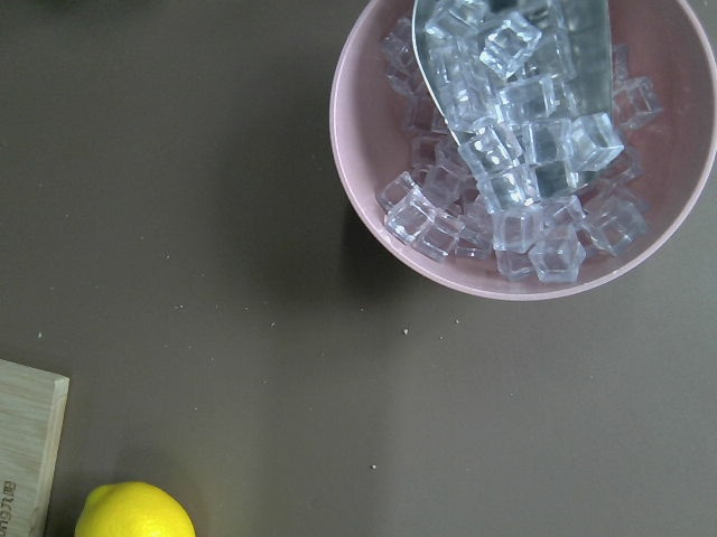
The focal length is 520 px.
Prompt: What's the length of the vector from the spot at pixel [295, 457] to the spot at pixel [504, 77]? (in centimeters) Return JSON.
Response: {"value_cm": 29.2}

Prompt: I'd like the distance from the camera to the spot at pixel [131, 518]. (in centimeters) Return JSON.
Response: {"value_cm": 34.7}

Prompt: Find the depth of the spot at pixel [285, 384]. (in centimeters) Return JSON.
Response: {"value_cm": 38.5}

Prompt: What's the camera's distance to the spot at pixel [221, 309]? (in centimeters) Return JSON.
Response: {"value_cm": 39.3}

